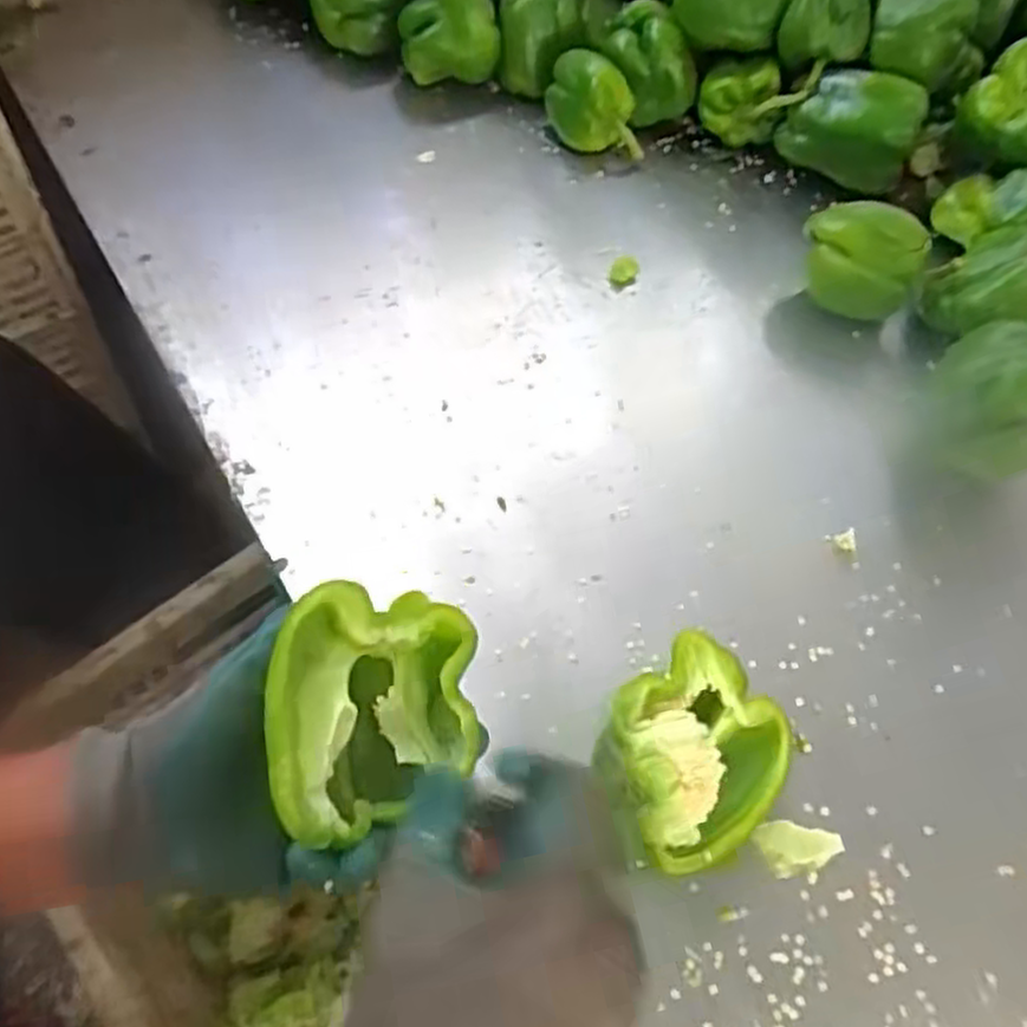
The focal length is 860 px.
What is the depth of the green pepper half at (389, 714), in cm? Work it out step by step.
Opposite edges: (347, 579), (347, 850)
Physical size ≈ 12.3 cm
Size in pixels = 850 − 579 = 271 px
Depth = focal length × physical size ÷ size in pixels = 860 × 12.3 ÷ 271 = 39.0 cm
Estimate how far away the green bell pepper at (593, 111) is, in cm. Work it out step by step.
Opposite edges: (590, 50), (590, 154)
Physical size ≈ 9.3 cm
Size in pixels = 154 − 50 = 104 px
Depth = focal length × physical size ÷ size in pixels = 860 × 9.3 ÷ 104 = 76.9 cm
